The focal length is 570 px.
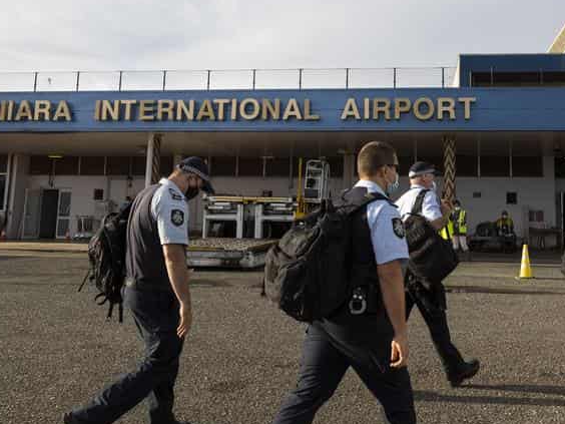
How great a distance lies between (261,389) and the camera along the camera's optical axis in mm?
4815

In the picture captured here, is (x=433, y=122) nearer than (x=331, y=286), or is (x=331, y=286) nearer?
(x=331, y=286)

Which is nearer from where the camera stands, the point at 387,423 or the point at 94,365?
the point at 387,423

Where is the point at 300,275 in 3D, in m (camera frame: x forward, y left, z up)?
(2.60, -0.09, -0.28)

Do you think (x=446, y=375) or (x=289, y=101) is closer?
(x=446, y=375)

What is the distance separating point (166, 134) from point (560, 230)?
1502cm

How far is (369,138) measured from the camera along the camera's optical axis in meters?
19.2

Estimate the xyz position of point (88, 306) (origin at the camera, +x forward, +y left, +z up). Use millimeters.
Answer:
(9073, 2704, -1334)

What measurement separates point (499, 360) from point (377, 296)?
129 inches

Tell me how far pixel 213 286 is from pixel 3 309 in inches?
141

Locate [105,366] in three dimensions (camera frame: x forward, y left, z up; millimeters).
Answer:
(5665, 1531, -1377)

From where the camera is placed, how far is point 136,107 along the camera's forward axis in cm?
1902

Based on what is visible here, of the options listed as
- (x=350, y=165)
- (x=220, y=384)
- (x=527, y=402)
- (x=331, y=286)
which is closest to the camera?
(x=331, y=286)

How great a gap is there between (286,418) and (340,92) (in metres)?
15.5

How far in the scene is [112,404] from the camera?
3.43 metres

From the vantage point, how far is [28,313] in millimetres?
8572

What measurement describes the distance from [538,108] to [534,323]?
35.4 ft

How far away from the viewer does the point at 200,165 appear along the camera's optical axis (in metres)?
4.09

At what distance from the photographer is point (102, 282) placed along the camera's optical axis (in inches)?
164

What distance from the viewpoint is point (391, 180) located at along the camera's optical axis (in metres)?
3.11

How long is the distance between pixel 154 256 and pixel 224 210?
1613 centimetres

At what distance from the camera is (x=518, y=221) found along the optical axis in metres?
21.3

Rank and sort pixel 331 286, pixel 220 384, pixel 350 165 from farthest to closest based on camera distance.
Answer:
pixel 350 165
pixel 220 384
pixel 331 286
